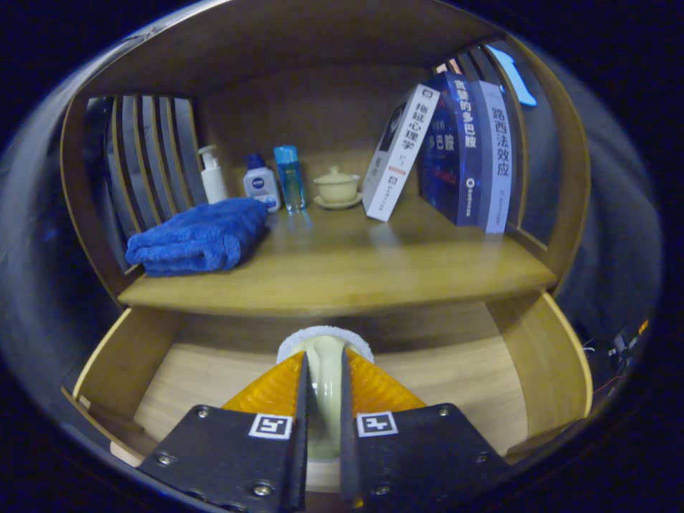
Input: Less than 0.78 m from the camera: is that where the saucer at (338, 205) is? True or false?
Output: true
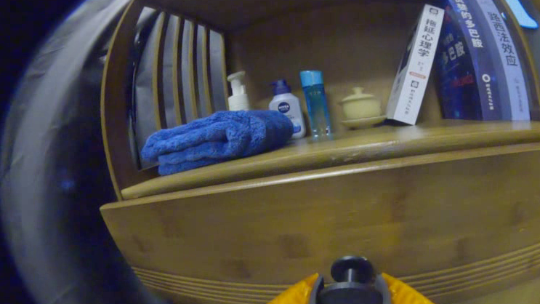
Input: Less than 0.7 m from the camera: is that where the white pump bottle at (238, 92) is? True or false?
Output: true
